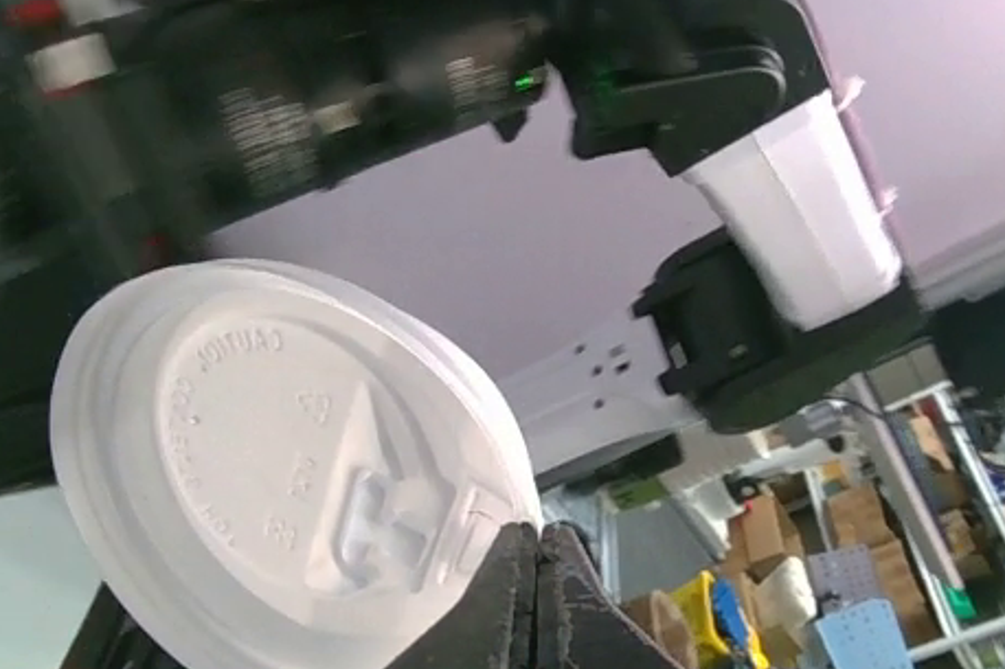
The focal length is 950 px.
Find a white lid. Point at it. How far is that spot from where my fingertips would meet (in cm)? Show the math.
Where the fingertips would meet: at (537, 538), depth ≈ 14.9 cm
White lid: at (292, 459), depth ≈ 18.3 cm
Ahead = object depth − fingertip depth = 18.3 − 14.9 = 3.4 cm
Right of the fingertips ≈ -4.8 cm
Down from the fingertips ≈ -1.1 cm
Distance = √(ahead² + right² + down²) = √(3.4² + (-4.8)² + (-1.1)²) = 6.0 cm
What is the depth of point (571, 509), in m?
1.22
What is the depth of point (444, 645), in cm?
9.3
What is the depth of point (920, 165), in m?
0.82
